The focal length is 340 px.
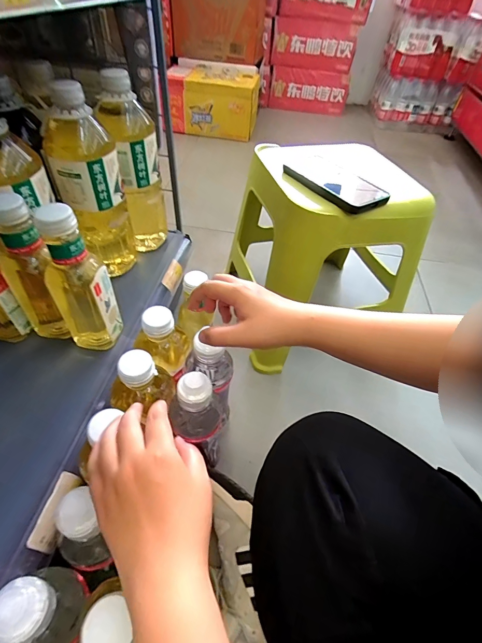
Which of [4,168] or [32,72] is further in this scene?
[32,72]

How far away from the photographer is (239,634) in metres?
0.36

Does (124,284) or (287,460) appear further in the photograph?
(124,284)

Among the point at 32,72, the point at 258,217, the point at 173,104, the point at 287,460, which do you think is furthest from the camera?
the point at 173,104

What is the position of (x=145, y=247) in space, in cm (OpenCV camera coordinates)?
(-18.4, -14.4, 65.5)

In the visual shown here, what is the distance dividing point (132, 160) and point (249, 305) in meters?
0.34

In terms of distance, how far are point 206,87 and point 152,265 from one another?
93.7 cm

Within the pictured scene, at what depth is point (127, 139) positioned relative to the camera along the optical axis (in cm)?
51.4

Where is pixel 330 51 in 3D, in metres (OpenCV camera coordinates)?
(0.381, -1.144, 1.435)

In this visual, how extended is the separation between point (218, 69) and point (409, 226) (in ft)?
4.08

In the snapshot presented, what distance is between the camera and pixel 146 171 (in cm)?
54.7

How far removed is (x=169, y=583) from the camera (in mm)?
211

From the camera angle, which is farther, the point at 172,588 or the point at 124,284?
the point at 124,284

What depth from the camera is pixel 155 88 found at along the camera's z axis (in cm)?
53.2

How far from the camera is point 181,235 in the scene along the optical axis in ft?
2.30

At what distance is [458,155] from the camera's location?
4.796 ft

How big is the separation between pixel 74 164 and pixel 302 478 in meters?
0.47

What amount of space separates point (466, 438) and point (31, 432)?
718mm

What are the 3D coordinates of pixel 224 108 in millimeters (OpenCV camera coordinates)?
(-62, -808, 1287)

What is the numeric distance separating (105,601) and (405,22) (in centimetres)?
202.6

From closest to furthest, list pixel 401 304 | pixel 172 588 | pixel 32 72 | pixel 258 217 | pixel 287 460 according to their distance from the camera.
pixel 172 588, pixel 287 460, pixel 32 72, pixel 401 304, pixel 258 217

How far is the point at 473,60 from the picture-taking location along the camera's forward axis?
5.002 ft

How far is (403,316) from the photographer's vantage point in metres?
0.37
